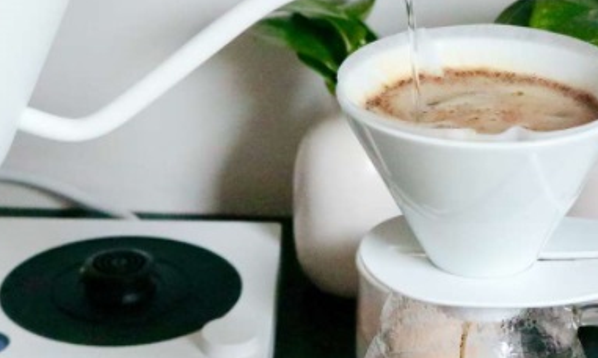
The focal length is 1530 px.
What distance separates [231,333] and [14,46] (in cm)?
38

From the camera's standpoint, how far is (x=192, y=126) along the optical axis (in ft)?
4.45

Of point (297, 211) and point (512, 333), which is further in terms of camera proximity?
point (297, 211)

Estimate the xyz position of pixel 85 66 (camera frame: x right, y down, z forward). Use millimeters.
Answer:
(-183, -97, 1341)

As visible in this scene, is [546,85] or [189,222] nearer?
[546,85]

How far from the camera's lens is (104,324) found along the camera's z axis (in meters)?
1.16

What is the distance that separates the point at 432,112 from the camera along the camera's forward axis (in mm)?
843

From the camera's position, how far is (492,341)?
90 centimetres

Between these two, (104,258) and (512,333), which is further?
(104,258)

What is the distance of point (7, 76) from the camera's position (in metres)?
0.82

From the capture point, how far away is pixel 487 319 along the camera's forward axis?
2.79ft

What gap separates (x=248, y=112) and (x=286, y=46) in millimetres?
155

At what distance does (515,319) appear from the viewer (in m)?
0.90

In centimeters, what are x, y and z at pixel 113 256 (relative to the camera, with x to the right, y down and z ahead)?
(-14, 6, 121)

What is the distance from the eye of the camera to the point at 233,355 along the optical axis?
3.67 ft

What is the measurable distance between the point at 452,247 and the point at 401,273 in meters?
0.04

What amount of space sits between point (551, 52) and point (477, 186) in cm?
13

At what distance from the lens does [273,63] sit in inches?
52.1

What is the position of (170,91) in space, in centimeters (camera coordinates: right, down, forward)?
(-11, -8, 133)

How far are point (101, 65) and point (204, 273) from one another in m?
0.22

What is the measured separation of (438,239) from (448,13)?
0.50 m
